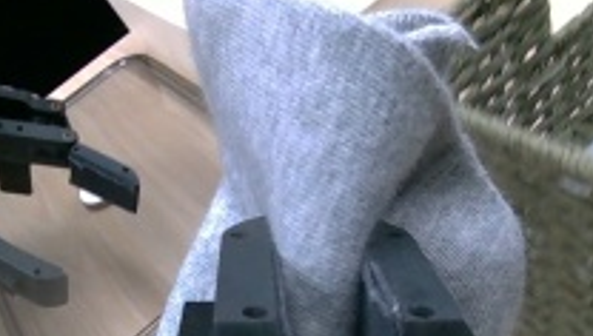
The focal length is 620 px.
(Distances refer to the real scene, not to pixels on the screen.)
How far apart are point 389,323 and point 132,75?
19.23 inches

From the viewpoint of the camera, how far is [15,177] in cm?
33.5

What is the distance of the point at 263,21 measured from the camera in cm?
9.5

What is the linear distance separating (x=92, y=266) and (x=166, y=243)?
0.05 metres

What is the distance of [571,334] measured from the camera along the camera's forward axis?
0.22 meters

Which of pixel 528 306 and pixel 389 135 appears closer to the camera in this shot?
pixel 389 135

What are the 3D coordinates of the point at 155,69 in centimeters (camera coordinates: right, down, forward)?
(-11.9, -8.2, 52.4)

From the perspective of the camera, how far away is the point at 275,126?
0.10 meters

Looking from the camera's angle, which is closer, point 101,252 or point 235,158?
point 235,158

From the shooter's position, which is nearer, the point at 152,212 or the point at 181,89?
the point at 152,212

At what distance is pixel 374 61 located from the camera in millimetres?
89

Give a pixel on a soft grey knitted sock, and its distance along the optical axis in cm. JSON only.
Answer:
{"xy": [337, 115], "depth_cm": 9.2}

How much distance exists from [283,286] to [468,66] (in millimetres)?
173

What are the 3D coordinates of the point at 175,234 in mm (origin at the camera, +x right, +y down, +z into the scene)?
(-74, 41, 372)

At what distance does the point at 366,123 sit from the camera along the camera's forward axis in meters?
0.09

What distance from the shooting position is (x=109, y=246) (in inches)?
15.26

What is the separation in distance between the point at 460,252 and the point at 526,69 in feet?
0.58

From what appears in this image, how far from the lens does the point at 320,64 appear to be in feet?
0.30

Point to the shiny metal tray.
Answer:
(81, 303)
